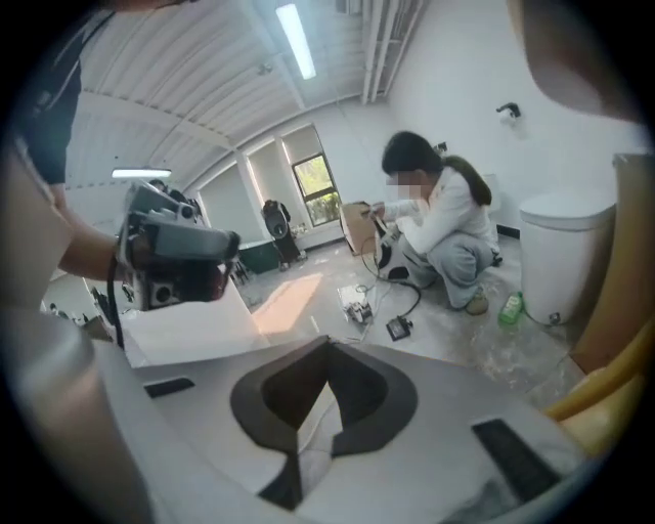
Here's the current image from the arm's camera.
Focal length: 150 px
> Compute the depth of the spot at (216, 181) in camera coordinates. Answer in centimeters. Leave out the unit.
281.2
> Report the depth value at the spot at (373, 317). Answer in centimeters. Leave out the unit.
84.7
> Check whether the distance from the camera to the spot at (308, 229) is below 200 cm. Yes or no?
No.
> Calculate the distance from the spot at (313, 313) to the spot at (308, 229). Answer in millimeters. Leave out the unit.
2295
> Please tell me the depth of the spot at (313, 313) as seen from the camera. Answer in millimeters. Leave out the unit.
1054
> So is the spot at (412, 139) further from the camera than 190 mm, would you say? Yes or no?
Yes.
